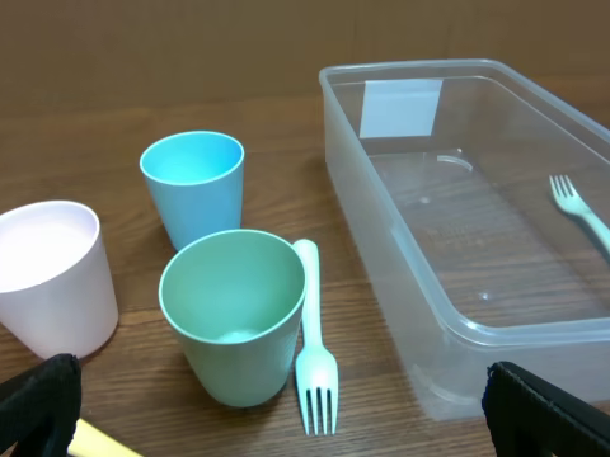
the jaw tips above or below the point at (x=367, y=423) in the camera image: above
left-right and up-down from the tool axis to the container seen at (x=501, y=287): right: 0.164 metres, then down: 0.105 metres
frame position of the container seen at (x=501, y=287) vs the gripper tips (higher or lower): higher
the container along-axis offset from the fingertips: 0.192 metres
